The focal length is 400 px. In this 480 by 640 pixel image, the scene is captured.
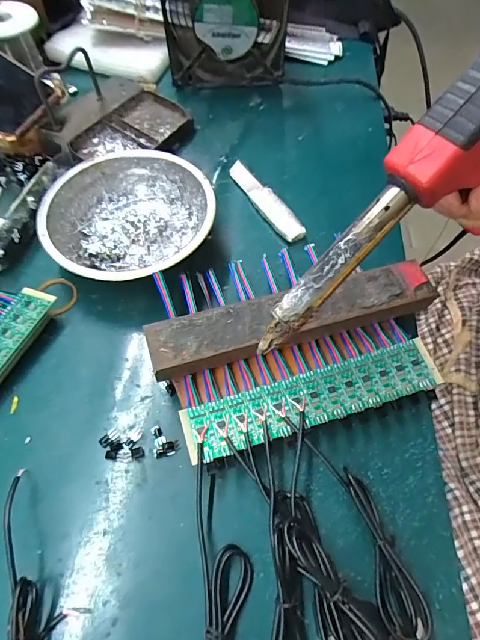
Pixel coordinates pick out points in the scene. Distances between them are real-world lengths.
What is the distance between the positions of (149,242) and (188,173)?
0.220 feet

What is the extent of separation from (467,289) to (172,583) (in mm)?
375

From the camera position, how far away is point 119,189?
1.129ft

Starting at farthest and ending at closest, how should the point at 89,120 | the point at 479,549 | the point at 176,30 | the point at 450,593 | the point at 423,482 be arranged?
the point at 176,30 → the point at 89,120 → the point at 479,549 → the point at 423,482 → the point at 450,593

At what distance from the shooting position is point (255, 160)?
1.239 ft

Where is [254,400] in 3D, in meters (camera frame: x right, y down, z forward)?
(0.009, 0.050, 0.245)

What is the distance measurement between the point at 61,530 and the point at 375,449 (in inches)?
7.53

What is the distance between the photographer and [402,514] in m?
0.229

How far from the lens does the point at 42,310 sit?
10.92 inches

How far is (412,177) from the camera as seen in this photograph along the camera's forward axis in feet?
0.583

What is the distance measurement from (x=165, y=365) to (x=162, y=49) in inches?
16.15

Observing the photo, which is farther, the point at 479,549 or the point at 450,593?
the point at 479,549

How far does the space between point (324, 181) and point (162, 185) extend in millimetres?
147

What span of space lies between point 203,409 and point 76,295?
0.142 m

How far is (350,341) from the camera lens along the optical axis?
268 mm

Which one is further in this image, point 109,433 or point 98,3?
point 98,3

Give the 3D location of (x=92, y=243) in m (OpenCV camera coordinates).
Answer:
(-0.117, -0.061, 0.318)

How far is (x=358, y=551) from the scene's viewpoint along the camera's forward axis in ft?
0.724

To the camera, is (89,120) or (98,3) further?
(98,3)

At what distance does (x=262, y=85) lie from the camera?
43.4 centimetres

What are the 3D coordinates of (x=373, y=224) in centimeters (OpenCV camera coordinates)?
(6.4, -4.6, 19.1)

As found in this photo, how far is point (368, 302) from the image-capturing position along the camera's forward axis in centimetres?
25.7

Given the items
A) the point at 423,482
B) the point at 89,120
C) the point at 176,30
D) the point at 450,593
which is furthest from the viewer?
the point at 176,30
